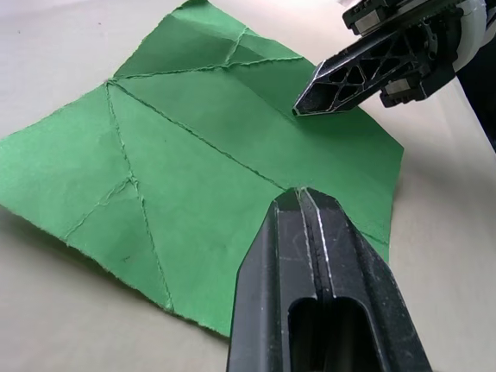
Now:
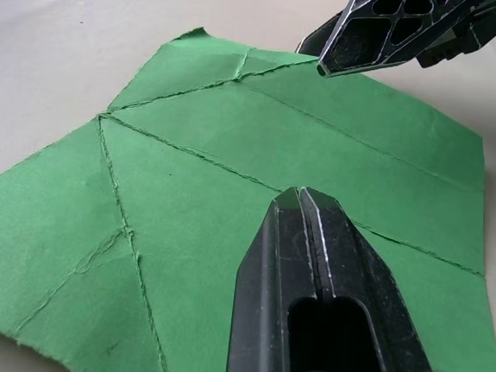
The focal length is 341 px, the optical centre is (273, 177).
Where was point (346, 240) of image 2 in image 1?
on the gripper
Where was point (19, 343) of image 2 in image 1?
moved
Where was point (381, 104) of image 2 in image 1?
hidden
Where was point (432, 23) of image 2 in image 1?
moved
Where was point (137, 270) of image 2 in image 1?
moved
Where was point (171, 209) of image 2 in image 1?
moved
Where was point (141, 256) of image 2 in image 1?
moved
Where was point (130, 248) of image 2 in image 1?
moved
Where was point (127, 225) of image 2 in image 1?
moved
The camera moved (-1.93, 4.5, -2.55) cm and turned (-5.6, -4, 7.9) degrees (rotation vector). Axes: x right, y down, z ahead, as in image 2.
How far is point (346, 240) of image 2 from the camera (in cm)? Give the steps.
Match in image 1: it moves with the camera, so can't triangulate
Depth by eye: about 6.6 cm
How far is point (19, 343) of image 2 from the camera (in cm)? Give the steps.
Match in image 1: it moved, so can't triangulate
Depth by eye: about 7.2 cm
